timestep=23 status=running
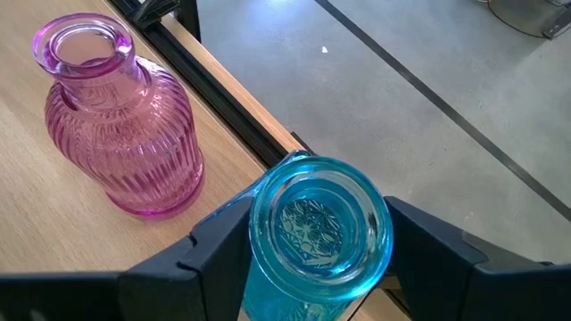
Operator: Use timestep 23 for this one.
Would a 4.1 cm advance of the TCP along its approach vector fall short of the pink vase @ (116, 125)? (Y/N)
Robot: N
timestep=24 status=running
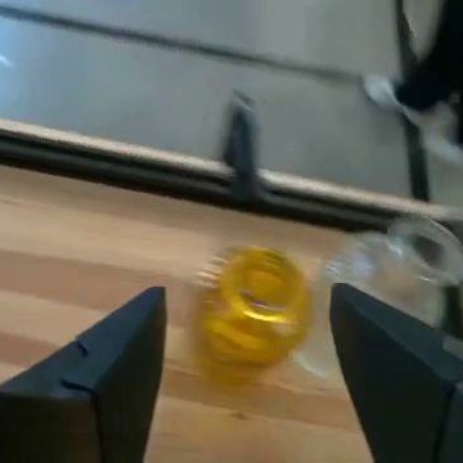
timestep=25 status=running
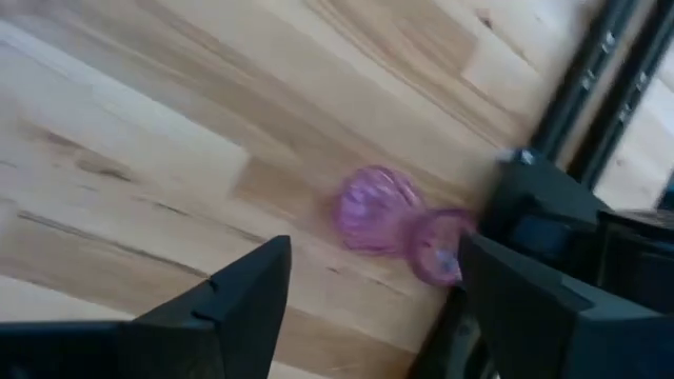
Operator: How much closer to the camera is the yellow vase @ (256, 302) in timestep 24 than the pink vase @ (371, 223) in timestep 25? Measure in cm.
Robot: 7.0 cm
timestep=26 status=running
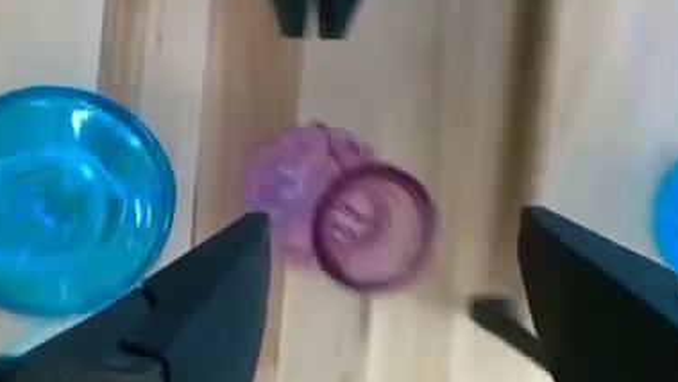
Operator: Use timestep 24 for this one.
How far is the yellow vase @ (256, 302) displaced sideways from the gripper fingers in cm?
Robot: Right 1.2 cm
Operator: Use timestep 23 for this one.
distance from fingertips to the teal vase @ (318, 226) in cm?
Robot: 1.7 cm
